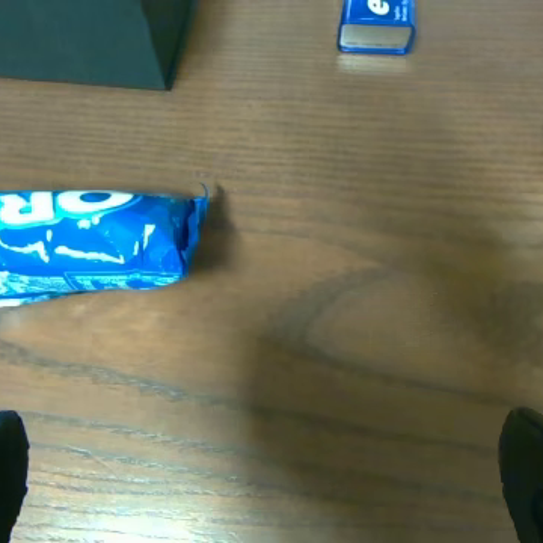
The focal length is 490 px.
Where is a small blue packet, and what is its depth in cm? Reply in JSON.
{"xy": [376, 30], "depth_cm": 25.1}
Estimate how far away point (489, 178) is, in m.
0.23
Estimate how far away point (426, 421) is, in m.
0.19
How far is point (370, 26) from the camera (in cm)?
24.9
